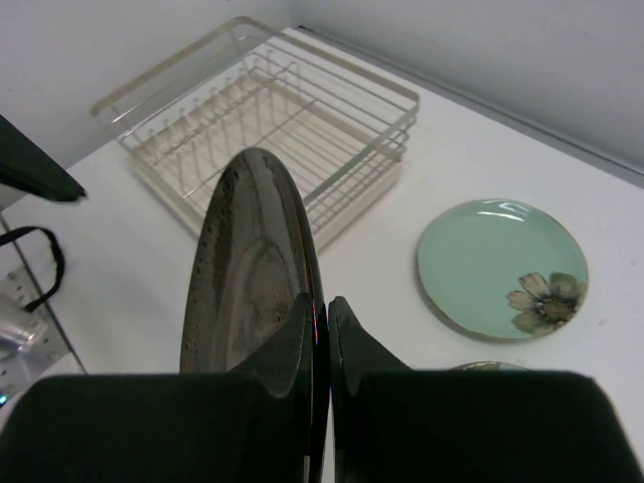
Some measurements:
Please determine how far apart point (511, 270) and the brown plate @ (247, 262) are.
Answer:
0.383 m.
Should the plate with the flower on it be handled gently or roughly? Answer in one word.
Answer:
Gently
Which is farther out, point (49, 179) or the brown plate @ (247, 262)?
Answer:
The brown plate @ (247, 262).
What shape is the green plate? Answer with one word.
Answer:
Round
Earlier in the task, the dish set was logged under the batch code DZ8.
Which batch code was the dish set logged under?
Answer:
The dish set was logged under batch code DZ8.
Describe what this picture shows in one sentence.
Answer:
A black gripper holds a dark brown plate over a white surface, with a white and beige dish rack behind it and a pale green plate with a flower design to the right.
